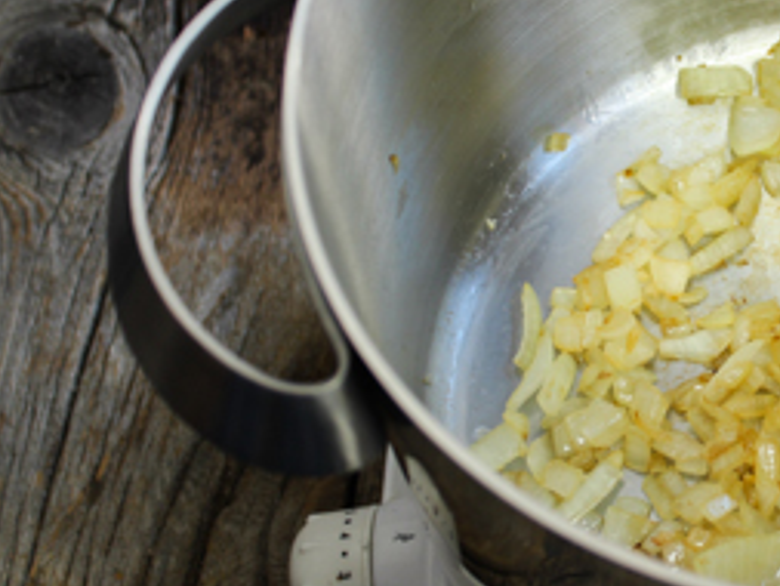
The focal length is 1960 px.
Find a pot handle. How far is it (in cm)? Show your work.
Pixel: (189, 343)
Edges: (164, 60), (269, 467)
Size in the image = sqrt((269 - 164)^2 + (467 - 60)^2) = 420 px
Real size ≈ 7.7 cm
Distance from the camera = focal length * real size / size in the image = 1960 * 7.7 / 420 = 35.9 cm
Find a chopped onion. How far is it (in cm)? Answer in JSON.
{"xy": [750, 562], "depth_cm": 43.7}
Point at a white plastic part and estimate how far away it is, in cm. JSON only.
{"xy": [337, 572], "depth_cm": 44.3}
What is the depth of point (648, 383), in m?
0.478
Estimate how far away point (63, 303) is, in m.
0.536
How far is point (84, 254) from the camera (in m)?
0.544
